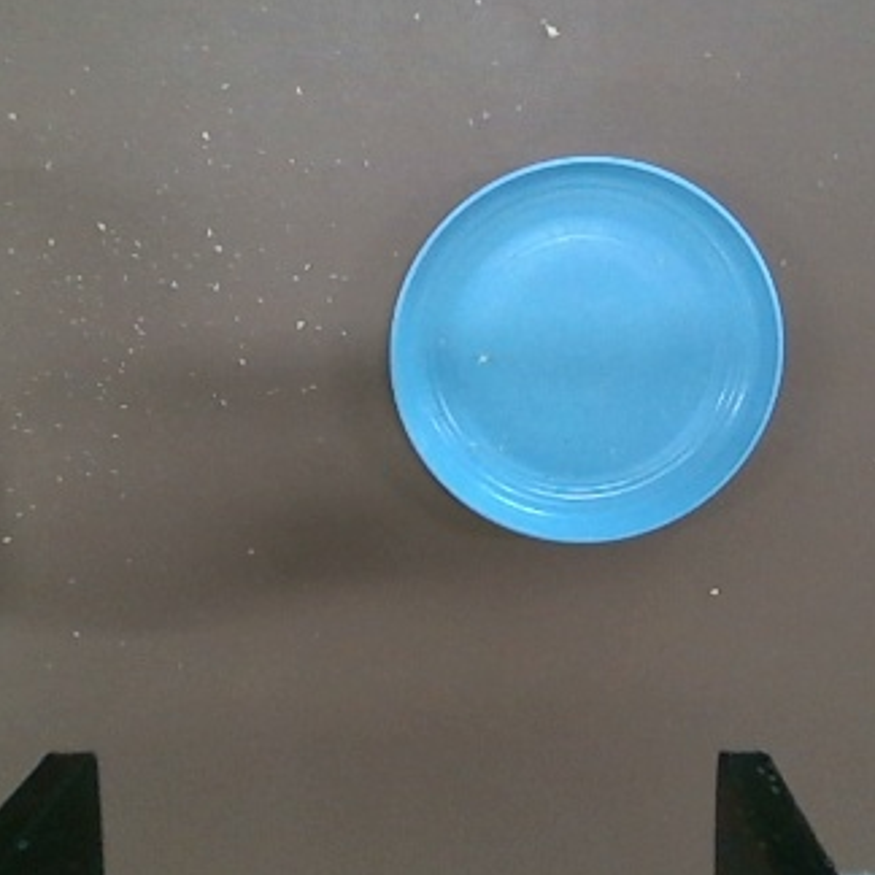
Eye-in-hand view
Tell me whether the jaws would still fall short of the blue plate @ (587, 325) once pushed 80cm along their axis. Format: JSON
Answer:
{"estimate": false}
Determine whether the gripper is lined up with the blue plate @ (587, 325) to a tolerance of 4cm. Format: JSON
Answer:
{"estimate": false}
